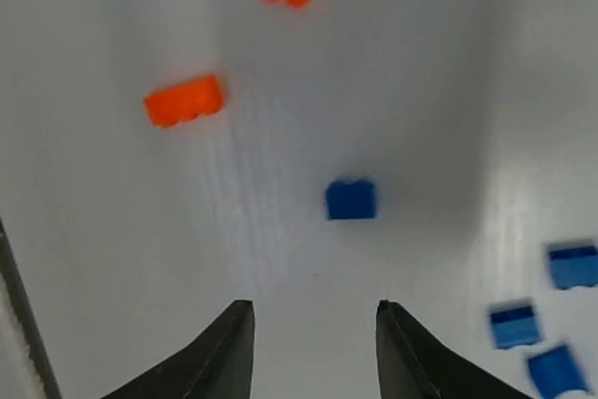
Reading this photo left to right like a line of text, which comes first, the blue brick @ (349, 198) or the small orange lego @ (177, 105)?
the small orange lego
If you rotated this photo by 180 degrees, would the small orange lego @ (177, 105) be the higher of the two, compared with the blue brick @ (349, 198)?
no
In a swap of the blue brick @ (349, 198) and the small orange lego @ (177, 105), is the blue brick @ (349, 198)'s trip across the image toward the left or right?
left
